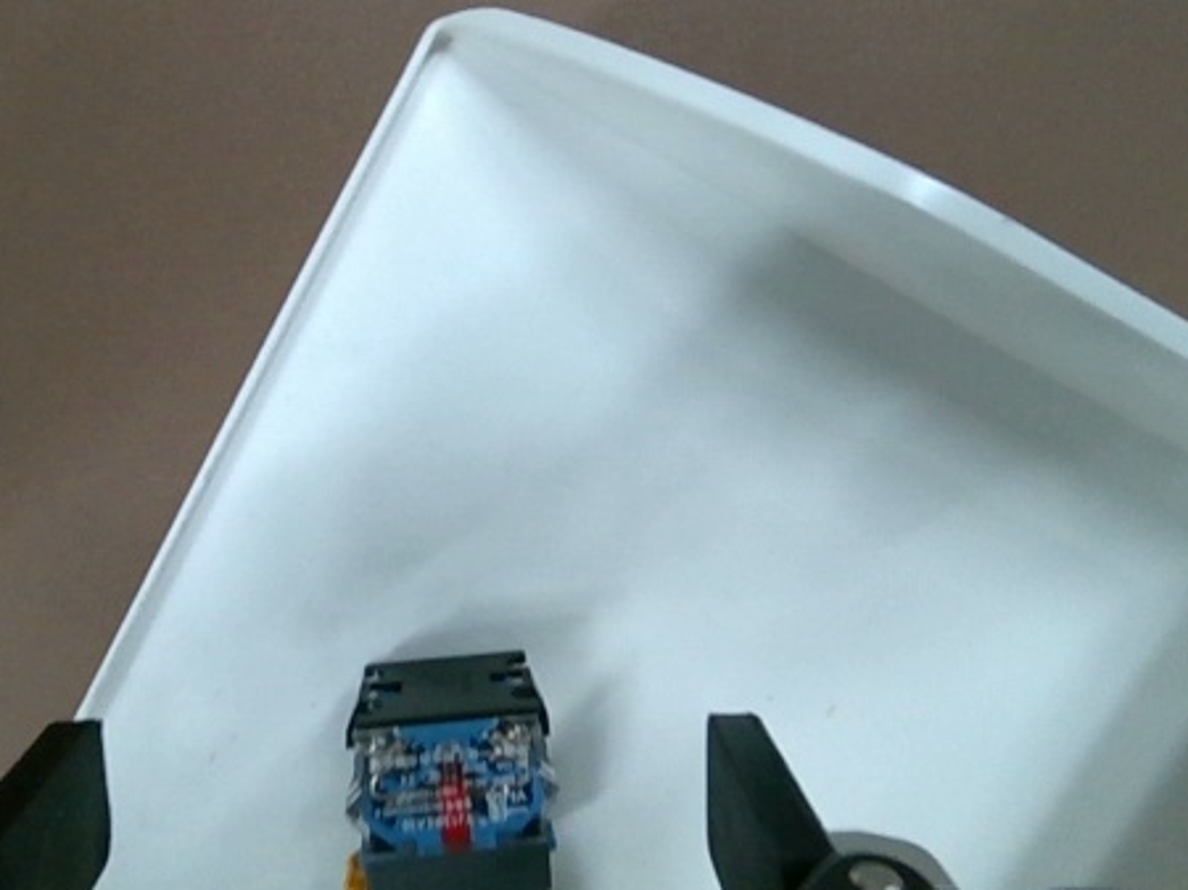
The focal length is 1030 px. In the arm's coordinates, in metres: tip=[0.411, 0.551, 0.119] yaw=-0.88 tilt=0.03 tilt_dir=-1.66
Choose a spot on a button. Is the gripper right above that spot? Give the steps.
Button: pixel (452, 780)
Where the gripper would land: (410, 674)
Error right in the image ≈ 0.008 m
Error up in the image ≈ -0.014 m
Image right, in the arm's axes = (cos(yaw), sin(yaw)) = (cos(-0.88), sin(-0.88)) = (0.637, -0.771)
Image up, in the arm's axes = (-sin(yaw), cos(yaw)) = (0.771, 0.637)
Move = error right × image right + error up × image up = 0.008 × (0.637, -0.771) + (-0.014) × (0.771, 0.637) = (-0.006, -0.015) m
New position = tip + move = (0.411, 0.551) + (-0.006, -0.015) = (0.405, 0.536) m
Distance to move = √((-0.006)² + (-0.015)²) = 0.016 m
Lined up (within 0.02 m)? 0.016 < 0.02, so yes
